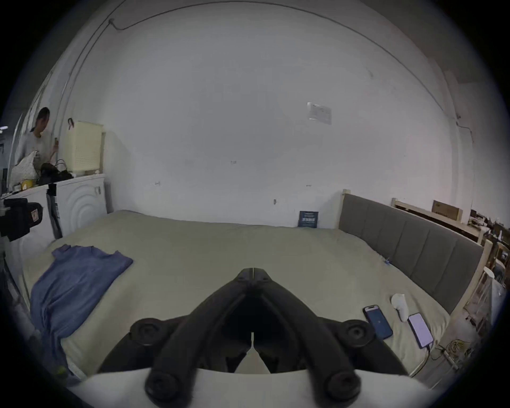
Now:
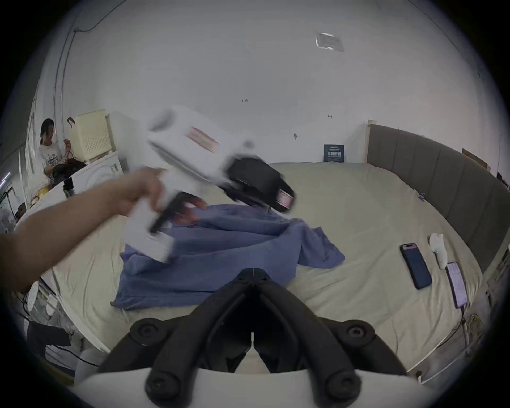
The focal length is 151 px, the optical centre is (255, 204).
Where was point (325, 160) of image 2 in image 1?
[299, 225]
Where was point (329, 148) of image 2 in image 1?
[304, 214]
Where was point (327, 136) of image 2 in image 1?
[303, 203]
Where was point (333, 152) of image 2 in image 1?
[307, 218]
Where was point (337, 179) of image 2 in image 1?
[309, 247]
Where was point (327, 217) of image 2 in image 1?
[298, 286]
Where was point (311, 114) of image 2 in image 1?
[292, 182]
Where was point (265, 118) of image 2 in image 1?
[250, 181]
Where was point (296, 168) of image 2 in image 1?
[272, 233]
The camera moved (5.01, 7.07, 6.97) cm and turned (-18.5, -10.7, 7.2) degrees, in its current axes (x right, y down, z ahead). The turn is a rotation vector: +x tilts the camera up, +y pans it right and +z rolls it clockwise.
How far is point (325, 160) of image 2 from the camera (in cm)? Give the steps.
In image 1: (299, 225)
Lens distortion: too large to triangulate
Estimated depth ≈ 106.7 cm
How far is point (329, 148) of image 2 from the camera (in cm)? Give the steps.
In image 1: (304, 214)
Lens distortion: too large to triangulate
Estimated depth ≈ 101.7 cm
